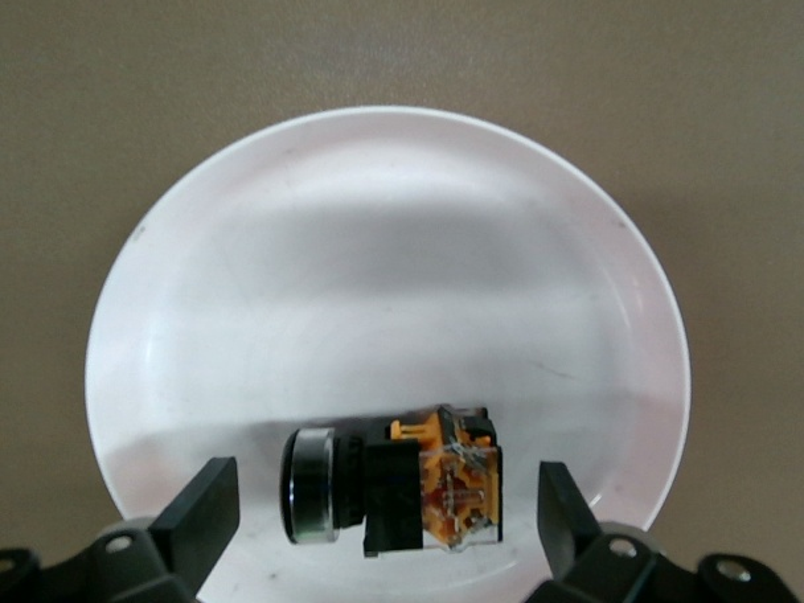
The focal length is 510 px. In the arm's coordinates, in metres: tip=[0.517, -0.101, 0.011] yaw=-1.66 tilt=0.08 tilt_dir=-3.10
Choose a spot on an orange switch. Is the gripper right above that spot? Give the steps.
Orange switch: at (397, 487)
Where the gripper would land: (392, 474)
Error right in the picture ≈ 0.002 m
Error up in the picture ≈ 0.003 m
Picture right, in the arm's axes = (cos(yaw), sin(yaw)) = (cos(-1.66), sin(-1.66)) = (-0.089, -0.996)
Picture up, in the arm's axes = (-sin(yaw), cos(yaw)) = (0.996, -0.089)
Move = error right × picture right + error up × picture up = 0.002 × (-0.089, -0.996) + 0.003 × (0.996, -0.089) = (0.003, -0.002) m
New position = tip + move = (0.517, -0.101) + (0.003, -0.002) = (0.520, -0.103) m
Length of the move = √(0.003² + (-0.002)²) = 0.004 m
Lined up (within 0.02 m)? 0.004 < 0.02, so yes
